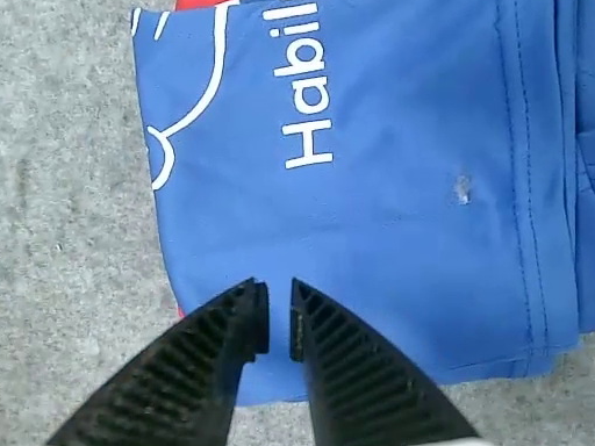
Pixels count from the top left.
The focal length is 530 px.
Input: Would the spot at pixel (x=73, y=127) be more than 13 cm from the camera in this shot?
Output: Yes
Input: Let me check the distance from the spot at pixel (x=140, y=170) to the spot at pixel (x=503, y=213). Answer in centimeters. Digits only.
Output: 16
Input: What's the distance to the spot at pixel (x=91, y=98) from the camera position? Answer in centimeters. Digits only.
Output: 24
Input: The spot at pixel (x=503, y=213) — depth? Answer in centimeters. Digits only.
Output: 19
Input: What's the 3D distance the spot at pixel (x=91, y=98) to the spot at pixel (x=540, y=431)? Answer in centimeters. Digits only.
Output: 27
